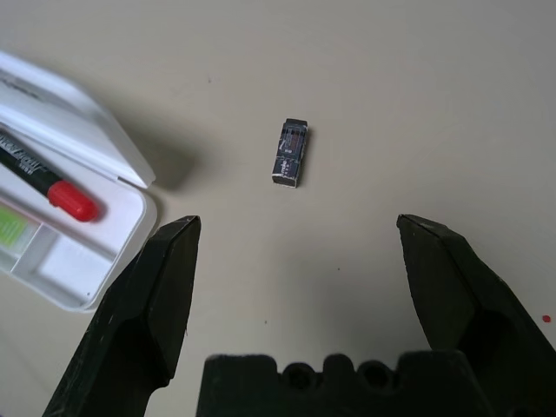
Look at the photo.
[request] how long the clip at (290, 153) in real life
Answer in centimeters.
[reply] 4.5 centimeters
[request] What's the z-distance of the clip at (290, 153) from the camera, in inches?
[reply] 8.7 inches
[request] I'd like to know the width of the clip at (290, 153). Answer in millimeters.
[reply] 18 millimeters
